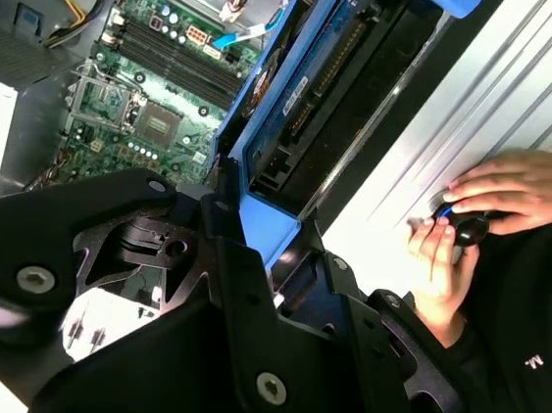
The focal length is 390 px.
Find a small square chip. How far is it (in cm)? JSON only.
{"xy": [158, 123], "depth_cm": 42.8}
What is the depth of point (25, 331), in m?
0.06
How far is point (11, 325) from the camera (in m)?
0.06
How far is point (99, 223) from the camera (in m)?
0.09
